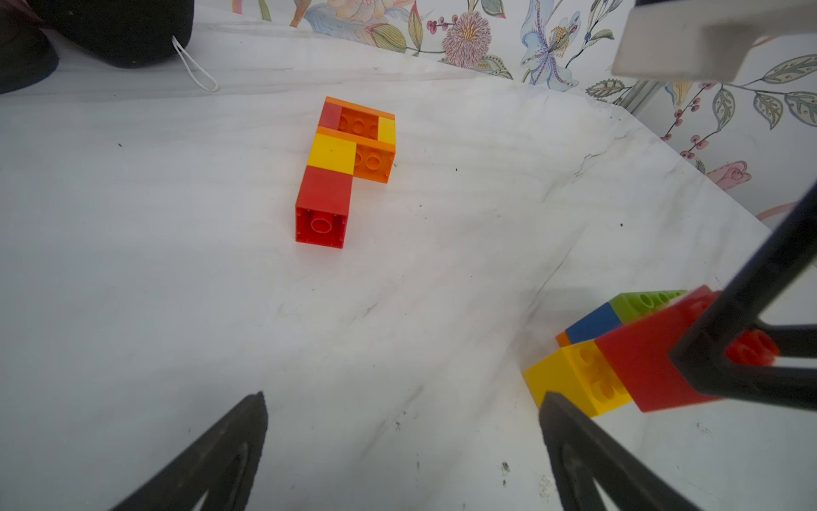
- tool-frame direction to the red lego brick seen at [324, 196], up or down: Up.
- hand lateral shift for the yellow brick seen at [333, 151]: Left: 5.2 cm.
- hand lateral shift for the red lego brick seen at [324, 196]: Left: 5.1 cm.
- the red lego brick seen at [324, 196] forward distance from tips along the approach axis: 11.4 cm.
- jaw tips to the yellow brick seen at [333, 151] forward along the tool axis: 15.6 cm.
